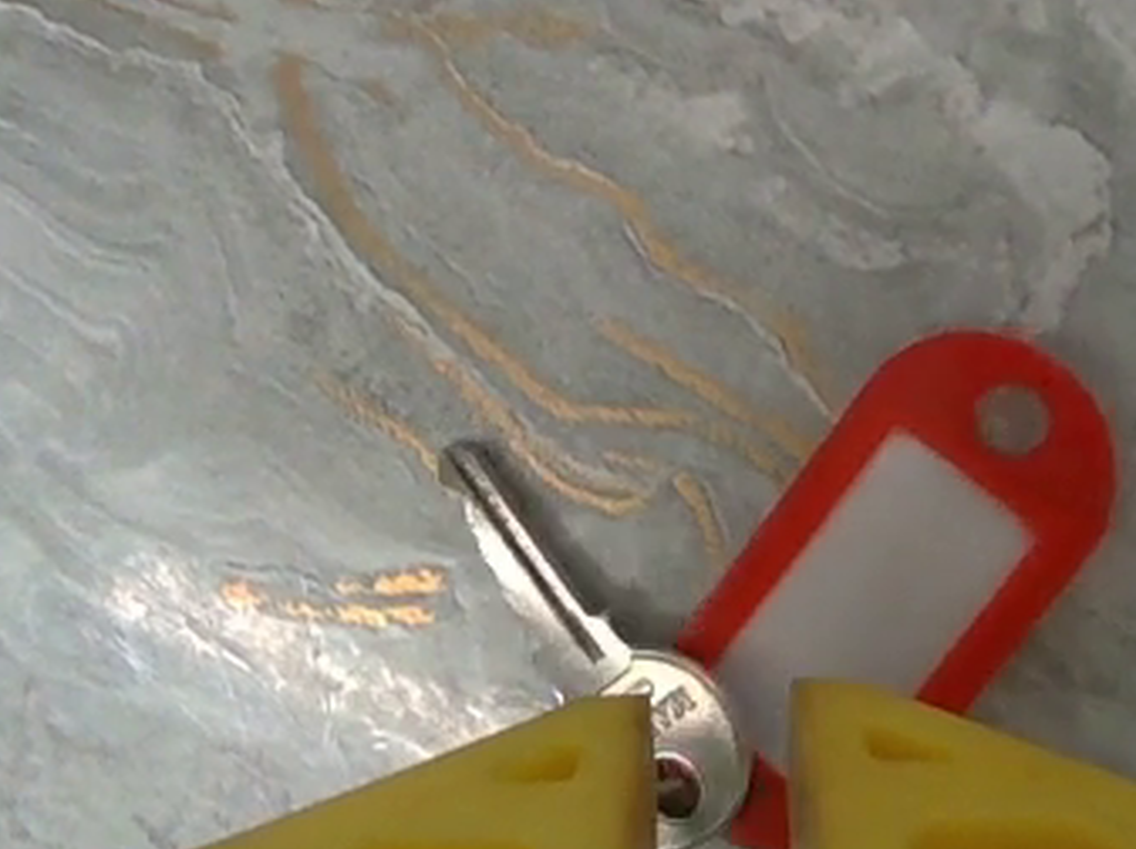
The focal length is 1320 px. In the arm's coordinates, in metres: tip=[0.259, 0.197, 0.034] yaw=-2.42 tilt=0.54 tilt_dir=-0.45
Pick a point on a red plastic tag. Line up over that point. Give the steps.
Red plastic tag: pixel (925, 523)
Where the gripper would land: (761, 699)
Offset right in the picture ≈ 0.013 m
Offset up in the picture ≈ 0.014 m
Picture right, in the arm's axes = (cos(yaw), sin(yaw)) = (cos(-2.42), sin(-2.42)) = (-0.751, -0.661)
Picture up, in the arm's axes = (-sin(yaw), cos(yaw)) = (0.661, -0.751)
Move = offset right × picture right + offset up × picture up = 0.013 × (-0.751, -0.661) + 0.014 × (0.661, -0.751) = (-0.001, -0.019) m
Goal = tip + move = (0.259, 0.197) + (-0.001, -0.019) = (0.258, 0.178) m
Length of the move = √((-0.001)² + (-0.019)²) = 0.019 m
Lined up already (within 0.02 m)? 0.019 < 0.02, so yes
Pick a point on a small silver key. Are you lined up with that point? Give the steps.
Small silver key: pixel (571, 608)
Where the gripper would land: (761, 699)
Offset right in the picture ≈ -0.018 m
Offset up in the picture ≈ 0.005 m
Picture right, in the arm's axes = (cos(yaw), sin(yaw)) = (cos(-2.42), sin(-2.42)) = (-0.751, -0.661)
Picture up, in the arm's axes = (-sin(yaw), cos(yaw)) = (0.661, -0.751)
Move = offset right × picture right + offset up × picture up = -0.018 × (-0.751, -0.661) + 0.005 × (0.661, -0.751) = (0.017, 0.008) m
Goal = tip + move = (0.259, 0.197) + (0.017, 0.008) = (0.276, 0.205) m
Length of the move = √(0.017² + 0.008²) = 0.019 m
Lined up (within 0.02 m)? 0.019 < 0.02, so yes
